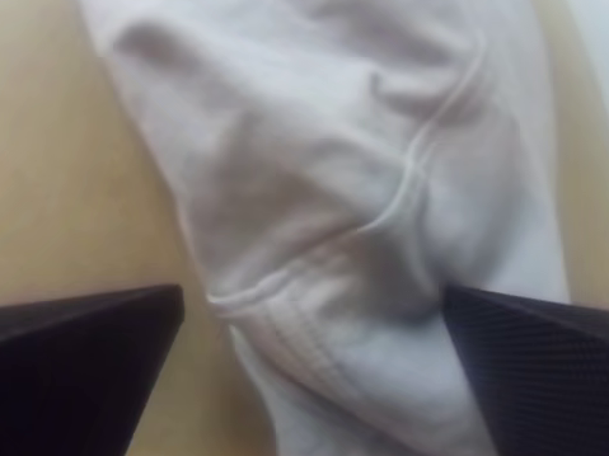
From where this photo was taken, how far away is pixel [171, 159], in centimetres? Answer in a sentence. That's 10.4 cm.
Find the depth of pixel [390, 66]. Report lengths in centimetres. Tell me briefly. Roughly 10.8 cm.
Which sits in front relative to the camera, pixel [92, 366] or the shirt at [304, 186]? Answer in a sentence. That's pixel [92, 366].
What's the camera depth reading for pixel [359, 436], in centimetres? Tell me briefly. Estimated at 12.5 cm.
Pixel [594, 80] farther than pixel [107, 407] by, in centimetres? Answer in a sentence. Pixel [594, 80] sits 32.4 cm further back.
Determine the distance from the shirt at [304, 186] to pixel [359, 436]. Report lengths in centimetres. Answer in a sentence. I get 8.1 cm.
